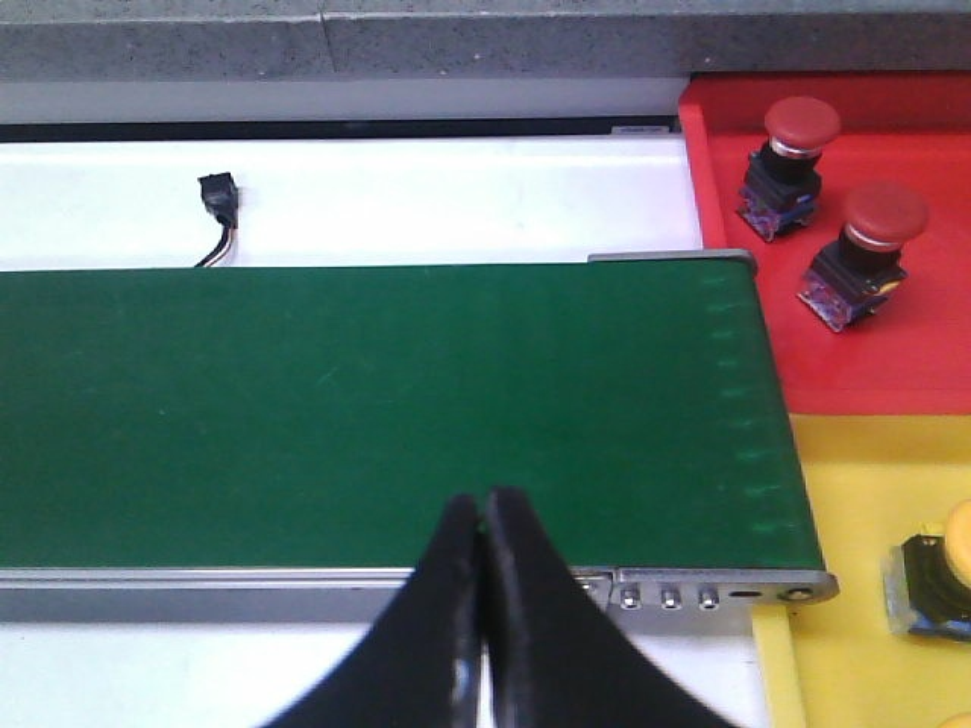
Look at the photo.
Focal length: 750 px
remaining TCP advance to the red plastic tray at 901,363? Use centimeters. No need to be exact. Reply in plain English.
Ignoring sideways offset, the red plastic tray at 901,363 is ahead of the fingertips along the gripper's pointing direction by 27cm.

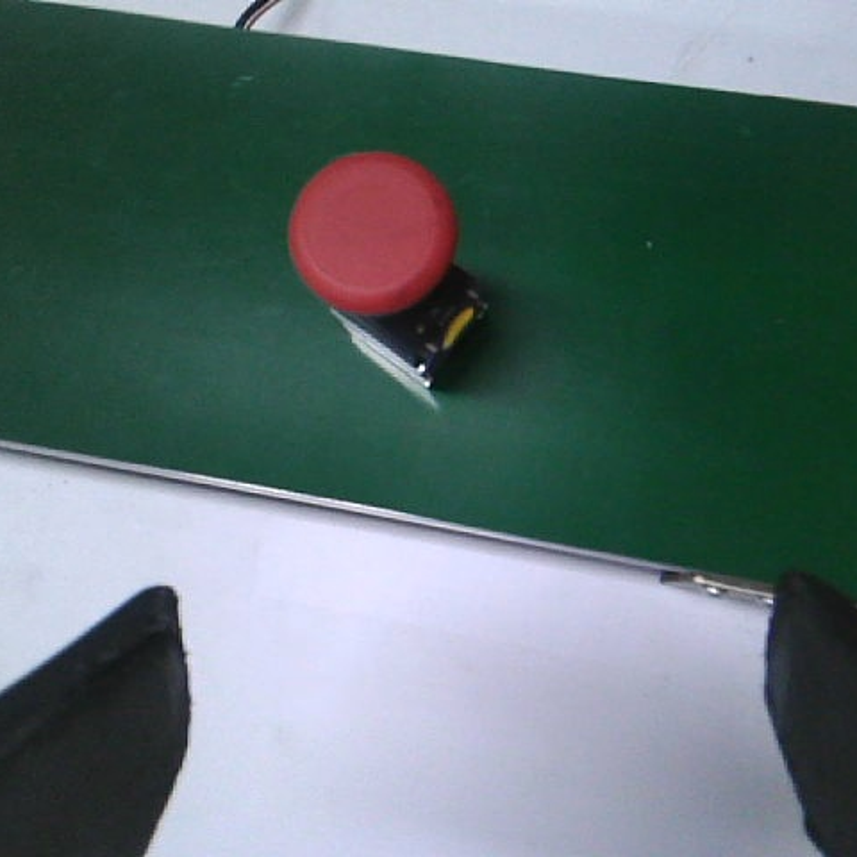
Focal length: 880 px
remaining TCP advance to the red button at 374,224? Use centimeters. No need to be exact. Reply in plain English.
Ignoring sideways offset, the red button at 374,224 is ahead of the fingertips along the gripper's pointing direction by 10cm.

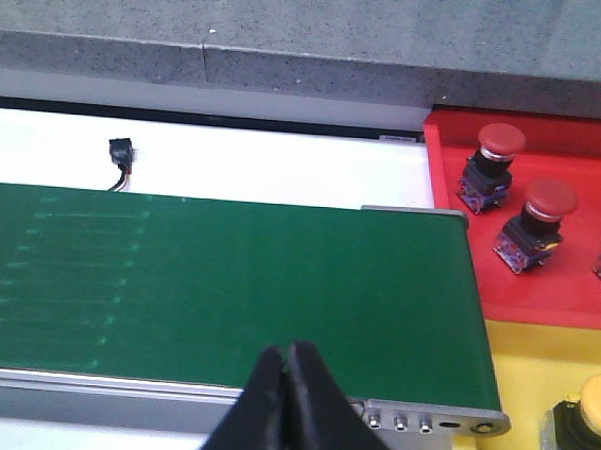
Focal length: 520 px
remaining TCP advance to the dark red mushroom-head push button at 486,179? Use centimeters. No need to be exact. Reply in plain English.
Ignoring sideways offset, the dark red mushroom-head push button at 486,179 is ahead of the fingertips along the gripper's pointing direction by 35cm.

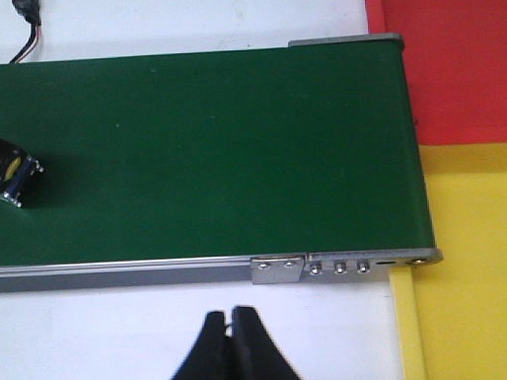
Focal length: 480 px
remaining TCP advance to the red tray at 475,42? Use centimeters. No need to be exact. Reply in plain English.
Ignoring sideways offset, the red tray at 475,42 is ahead of the fingertips along the gripper's pointing direction by 33cm.

